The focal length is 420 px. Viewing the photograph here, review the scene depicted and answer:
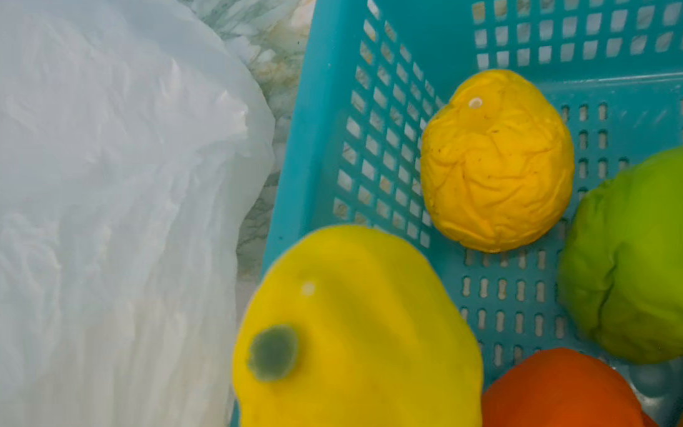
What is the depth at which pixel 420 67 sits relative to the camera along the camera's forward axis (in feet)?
0.699

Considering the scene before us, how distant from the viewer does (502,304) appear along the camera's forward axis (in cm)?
19.6

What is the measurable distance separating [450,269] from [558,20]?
12.3 centimetres

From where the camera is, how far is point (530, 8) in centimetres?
19.9

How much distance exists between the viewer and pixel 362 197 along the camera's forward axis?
0.168 m

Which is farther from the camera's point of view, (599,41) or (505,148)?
(599,41)

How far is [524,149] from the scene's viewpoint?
0.506 feet

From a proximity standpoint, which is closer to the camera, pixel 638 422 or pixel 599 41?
pixel 638 422

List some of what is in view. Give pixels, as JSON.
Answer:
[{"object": "yellow fruit", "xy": [352, 378]}]

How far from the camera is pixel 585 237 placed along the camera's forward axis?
144 mm

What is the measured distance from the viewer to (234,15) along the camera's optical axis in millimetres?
359

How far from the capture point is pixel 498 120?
161 millimetres

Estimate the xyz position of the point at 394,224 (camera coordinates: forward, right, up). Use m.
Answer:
(0.185, 0.025, -0.005)

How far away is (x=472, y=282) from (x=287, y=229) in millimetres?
109

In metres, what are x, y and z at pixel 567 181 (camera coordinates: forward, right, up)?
(0.159, 0.089, 0.011)

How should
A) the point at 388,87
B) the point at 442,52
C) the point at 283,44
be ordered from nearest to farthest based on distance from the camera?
the point at 388,87 → the point at 442,52 → the point at 283,44

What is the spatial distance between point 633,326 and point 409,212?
9.9 cm

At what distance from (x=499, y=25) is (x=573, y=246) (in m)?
0.115
